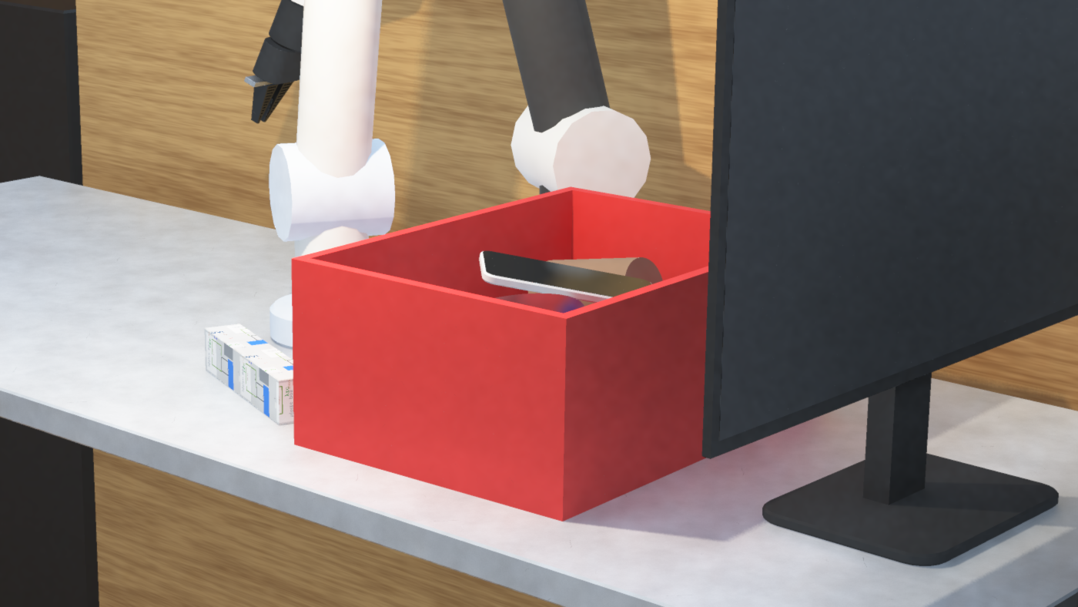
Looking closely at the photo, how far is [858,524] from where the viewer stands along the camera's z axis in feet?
5.90

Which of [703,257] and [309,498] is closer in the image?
[309,498]

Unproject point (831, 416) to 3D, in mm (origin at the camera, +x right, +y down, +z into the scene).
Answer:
(272, 105, 2103)

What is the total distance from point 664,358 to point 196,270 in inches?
33.98

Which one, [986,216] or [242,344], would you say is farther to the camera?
[242,344]

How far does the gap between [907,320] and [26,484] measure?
2.13 m

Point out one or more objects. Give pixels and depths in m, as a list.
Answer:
- monitor [886,242]: 1.747 m
- box [252,370]: 2.099 m

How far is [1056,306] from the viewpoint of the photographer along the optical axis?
198.2 cm

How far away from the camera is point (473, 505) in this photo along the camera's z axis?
1.86 metres

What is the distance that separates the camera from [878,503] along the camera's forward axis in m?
1.85

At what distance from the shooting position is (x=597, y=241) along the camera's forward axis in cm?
224.0

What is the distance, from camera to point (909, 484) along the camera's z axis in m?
1.86

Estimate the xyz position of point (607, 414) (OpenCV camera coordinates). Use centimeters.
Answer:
(5.6, 9.1, 184.8)

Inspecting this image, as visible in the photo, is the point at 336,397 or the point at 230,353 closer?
the point at 336,397

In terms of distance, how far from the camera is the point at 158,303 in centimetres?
245.6

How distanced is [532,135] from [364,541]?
0.79 m

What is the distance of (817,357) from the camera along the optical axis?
5.583ft

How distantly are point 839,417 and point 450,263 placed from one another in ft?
1.28
